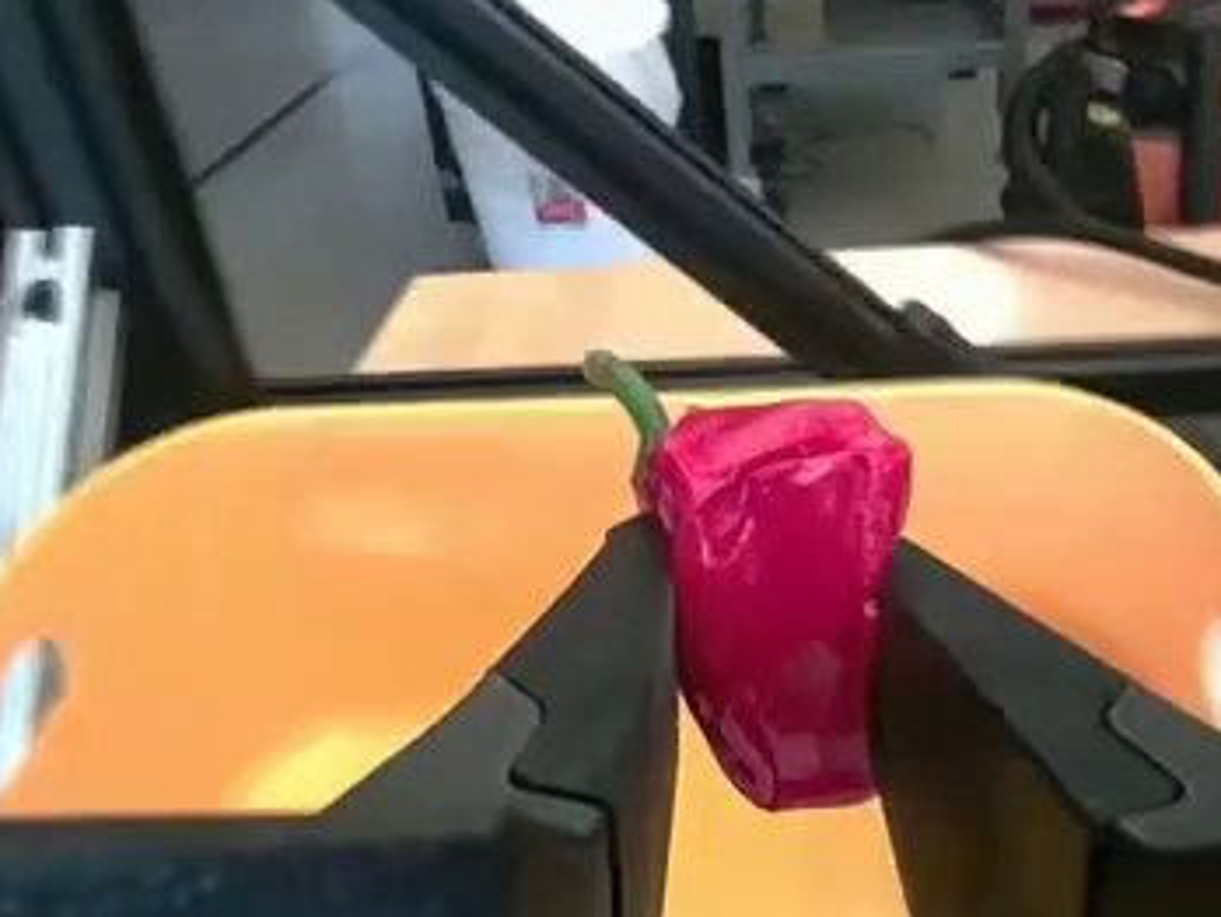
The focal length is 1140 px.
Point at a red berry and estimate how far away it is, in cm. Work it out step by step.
Pixel: (774, 586)
Edge pixels: (748, 406), (862, 799)
Size in pixels = sqrt((862 - 748)^2 + (799 - 406)^2) = 409 px
True size ≈ 3.6 cm
Depth = focal length * true size / size in pixels = 1140 * 3.6 / 409 = 10.0 cm
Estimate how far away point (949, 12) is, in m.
2.06
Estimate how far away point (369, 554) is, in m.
0.24
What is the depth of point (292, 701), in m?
0.24
